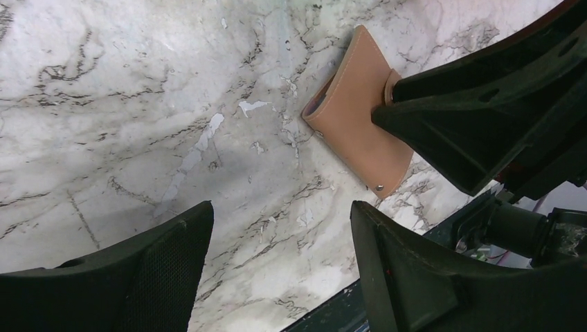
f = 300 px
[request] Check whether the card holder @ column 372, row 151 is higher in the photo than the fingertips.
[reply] yes
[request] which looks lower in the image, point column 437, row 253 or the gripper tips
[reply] point column 437, row 253
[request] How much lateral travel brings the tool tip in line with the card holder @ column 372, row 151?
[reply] 62 millimetres right
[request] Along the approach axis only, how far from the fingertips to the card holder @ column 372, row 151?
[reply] 67 millimetres
